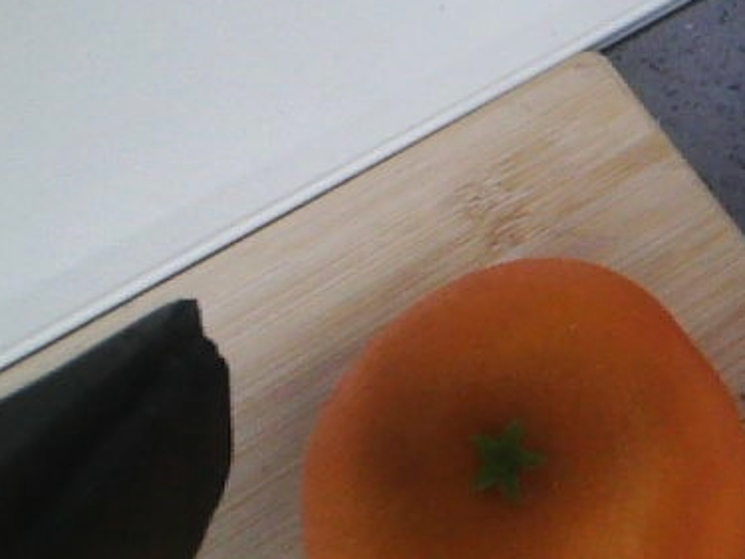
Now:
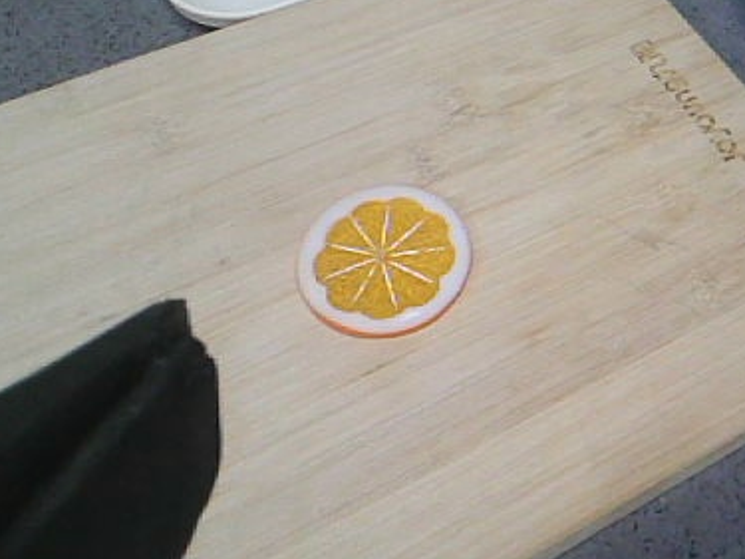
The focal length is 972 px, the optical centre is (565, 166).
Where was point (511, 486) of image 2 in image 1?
out of view
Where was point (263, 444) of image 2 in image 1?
out of view
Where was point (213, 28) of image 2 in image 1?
out of view
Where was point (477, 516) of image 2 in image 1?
out of view
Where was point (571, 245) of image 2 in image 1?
out of view
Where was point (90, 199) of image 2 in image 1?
out of view
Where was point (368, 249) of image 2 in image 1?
out of view
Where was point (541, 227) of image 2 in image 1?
out of view
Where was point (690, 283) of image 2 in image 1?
out of view
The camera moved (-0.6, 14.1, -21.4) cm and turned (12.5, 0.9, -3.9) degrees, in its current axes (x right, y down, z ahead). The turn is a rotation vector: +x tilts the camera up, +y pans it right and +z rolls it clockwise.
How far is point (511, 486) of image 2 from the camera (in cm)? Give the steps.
Same point in image 1: out of view, so can't triangulate
Depth by eye ≈ 28.6 cm
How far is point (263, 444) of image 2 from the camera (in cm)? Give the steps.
Same point in image 1: out of view, so can't triangulate
Depth by eye ≈ 28.9 cm
